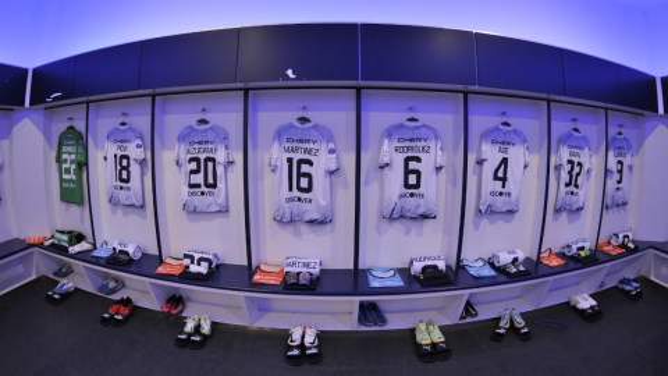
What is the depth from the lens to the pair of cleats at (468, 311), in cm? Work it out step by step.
Edges: (468, 299), (468, 318)
Physical span across the line of sight: about 21.9 cm
Span in the image = 318 - 299 = 19 px
Focal length: about 210 px
Distance = focal length * physical span / span in the image = 210 * 21.9 / 19 = 242.1 cm
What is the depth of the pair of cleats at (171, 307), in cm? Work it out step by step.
Edges: (173, 293), (173, 318)
Physical span across the line of sight: about 28.8 cm
Span in the image = 318 - 293 = 25 px
Distance = focal length * physical span / span in the image = 210 * 28.8 / 25 = 241.9 cm
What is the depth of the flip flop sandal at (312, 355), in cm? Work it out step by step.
Edges: (311, 343), (311, 364)
Physical span across the line of sight: about 20.0 cm
Span in the image = 364 - 343 = 21 px
Distance = focal length * physical span / span in the image = 210 * 20.0 / 21 = 200.0 cm
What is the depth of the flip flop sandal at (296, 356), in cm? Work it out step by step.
Edges: (294, 346), (294, 366)
Physical span across the line of sight: about 19.4 cm
Span in the image = 366 - 346 = 20 px
Distance = focal length * physical span / span in the image = 210 * 19.4 / 20 = 203.7 cm
